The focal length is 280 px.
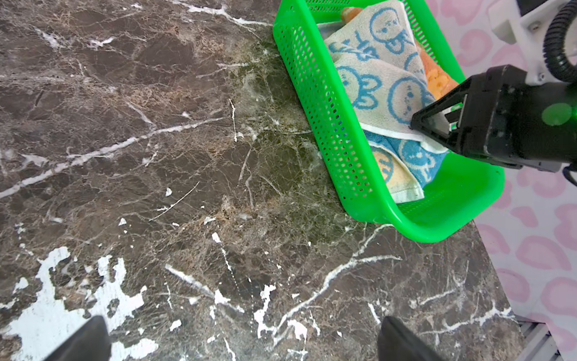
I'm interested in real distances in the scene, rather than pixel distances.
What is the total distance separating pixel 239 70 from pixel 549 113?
30.2 centimetres

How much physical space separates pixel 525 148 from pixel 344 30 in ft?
0.882

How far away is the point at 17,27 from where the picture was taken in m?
0.237

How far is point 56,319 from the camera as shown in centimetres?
20.5

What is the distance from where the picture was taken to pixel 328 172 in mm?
410

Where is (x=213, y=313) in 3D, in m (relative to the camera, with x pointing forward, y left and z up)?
(0.276, 0.076, -0.124)

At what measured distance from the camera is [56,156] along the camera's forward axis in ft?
0.757

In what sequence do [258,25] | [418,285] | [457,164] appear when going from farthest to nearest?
1. [457,164]
2. [418,285]
3. [258,25]

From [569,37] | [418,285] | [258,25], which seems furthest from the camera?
[418,285]

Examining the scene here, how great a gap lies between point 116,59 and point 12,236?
19.5 cm

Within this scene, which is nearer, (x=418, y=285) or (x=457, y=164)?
(x=418, y=285)

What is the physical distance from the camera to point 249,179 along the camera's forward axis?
0.337m

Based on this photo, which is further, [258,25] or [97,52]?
[258,25]

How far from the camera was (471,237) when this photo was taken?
0.546 metres

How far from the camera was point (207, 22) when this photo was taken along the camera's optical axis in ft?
1.198

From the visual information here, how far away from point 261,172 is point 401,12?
0.899 ft

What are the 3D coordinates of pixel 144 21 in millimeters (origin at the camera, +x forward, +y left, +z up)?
(314, 177, 182)

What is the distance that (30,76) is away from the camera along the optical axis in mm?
234

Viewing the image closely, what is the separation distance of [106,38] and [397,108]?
356mm

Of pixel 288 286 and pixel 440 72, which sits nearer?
pixel 288 286

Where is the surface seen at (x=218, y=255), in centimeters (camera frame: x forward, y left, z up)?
(29.3, 7.6, -7.5)

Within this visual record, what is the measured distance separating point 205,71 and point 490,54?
0.522 metres

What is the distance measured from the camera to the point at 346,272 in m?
0.380
